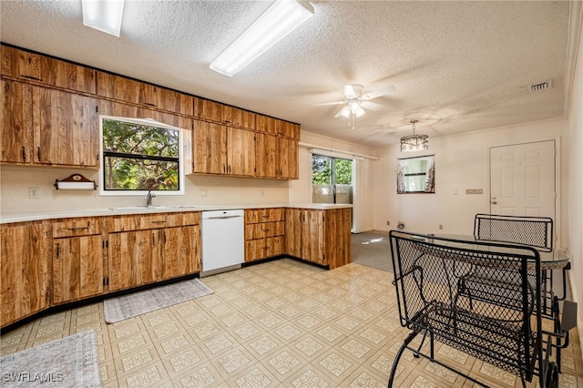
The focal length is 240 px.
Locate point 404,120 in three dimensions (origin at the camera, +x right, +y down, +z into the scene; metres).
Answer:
(2.15, -1.40, 4.52)

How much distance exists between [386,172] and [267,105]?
14.3 ft

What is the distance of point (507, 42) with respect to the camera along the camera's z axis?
7.13 feet

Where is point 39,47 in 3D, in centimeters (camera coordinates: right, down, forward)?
(-242, -140, 227)

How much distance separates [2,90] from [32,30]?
64cm

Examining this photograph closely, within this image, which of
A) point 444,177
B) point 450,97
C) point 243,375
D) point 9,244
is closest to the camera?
point 243,375

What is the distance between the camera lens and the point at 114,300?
256cm

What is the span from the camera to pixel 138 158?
3.23 m

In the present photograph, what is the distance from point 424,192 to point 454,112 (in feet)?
8.02

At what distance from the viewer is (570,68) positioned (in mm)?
2508

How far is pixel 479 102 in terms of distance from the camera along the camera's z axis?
3568 mm

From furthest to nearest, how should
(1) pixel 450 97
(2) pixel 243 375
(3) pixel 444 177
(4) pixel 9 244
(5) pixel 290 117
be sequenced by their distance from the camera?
1. (3) pixel 444 177
2. (5) pixel 290 117
3. (1) pixel 450 97
4. (4) pixel 9 244
5. (2) pixel 243 375

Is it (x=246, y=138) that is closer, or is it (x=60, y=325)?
(x=60, y=325)

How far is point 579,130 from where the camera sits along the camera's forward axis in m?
2.11

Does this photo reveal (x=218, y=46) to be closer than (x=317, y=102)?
Yes

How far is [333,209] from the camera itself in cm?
363

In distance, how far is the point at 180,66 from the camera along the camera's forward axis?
2.60 metres

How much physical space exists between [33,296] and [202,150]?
2286 millimetres

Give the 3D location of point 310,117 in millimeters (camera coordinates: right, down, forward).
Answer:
(339, -1397, 4301)

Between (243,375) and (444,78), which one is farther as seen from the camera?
(444,78)

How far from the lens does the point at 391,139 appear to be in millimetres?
6062

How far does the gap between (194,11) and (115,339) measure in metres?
2.67

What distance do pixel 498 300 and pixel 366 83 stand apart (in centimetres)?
257
